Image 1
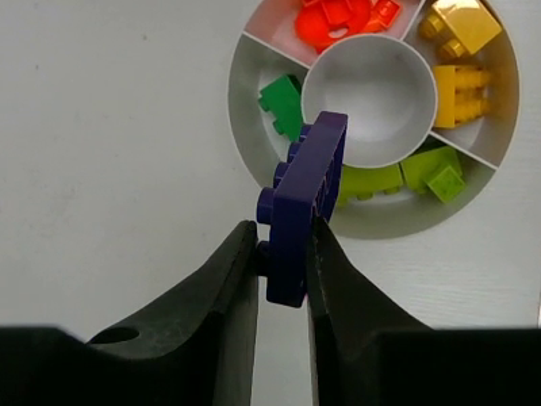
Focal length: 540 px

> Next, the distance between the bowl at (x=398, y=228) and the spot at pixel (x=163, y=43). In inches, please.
8.2
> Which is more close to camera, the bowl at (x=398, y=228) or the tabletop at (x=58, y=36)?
bowl
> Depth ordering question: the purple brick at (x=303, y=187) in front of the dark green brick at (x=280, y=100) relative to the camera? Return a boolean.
true
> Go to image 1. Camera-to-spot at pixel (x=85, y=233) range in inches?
16.5
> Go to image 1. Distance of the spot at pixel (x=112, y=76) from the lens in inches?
15.1
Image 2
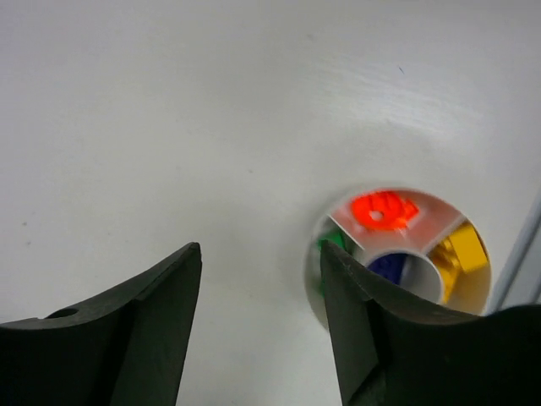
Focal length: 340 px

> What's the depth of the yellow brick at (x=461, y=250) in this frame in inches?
10.2
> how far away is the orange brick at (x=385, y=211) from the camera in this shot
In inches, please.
12.5
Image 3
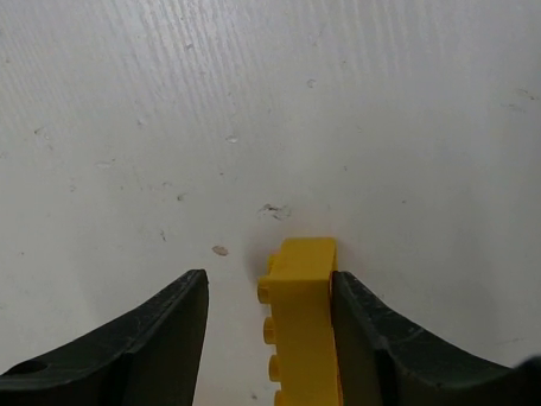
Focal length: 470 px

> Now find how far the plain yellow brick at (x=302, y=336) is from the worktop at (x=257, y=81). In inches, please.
3.3
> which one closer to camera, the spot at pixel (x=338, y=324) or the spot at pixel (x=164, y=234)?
spot at pixel (x=338, y=324)
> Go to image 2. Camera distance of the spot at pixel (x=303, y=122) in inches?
14.0
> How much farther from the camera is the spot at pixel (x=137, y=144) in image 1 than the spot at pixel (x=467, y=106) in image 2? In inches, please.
2.7
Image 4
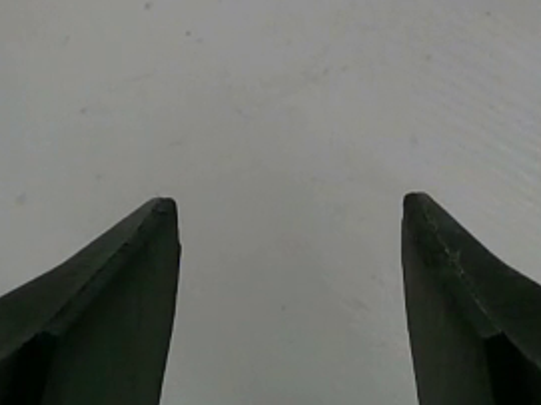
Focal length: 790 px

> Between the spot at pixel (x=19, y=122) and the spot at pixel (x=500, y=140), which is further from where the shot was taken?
spot at pixel (x=19, y=122)
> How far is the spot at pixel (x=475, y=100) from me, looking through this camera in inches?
12.7
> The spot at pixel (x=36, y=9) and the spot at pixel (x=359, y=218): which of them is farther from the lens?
spot at pixel (x=36, y=9)
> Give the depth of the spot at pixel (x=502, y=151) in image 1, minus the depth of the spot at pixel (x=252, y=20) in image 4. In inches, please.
-3.9
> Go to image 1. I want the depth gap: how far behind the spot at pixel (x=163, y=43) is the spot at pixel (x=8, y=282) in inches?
2.8
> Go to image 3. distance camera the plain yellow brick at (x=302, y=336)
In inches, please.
5.7
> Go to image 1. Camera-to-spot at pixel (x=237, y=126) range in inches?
11.2
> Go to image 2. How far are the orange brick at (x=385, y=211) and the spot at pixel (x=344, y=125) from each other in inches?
4.0
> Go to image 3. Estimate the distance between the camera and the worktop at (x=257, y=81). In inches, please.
6.0
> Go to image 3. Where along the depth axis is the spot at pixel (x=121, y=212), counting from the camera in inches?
7.0
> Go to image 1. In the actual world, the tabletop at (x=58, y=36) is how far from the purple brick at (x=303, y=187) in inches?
12.5
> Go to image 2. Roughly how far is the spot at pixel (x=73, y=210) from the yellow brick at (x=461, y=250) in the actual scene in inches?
17.3
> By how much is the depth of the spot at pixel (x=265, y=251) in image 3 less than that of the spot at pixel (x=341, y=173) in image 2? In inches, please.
7.3
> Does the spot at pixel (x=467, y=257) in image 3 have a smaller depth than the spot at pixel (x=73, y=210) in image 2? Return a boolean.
true
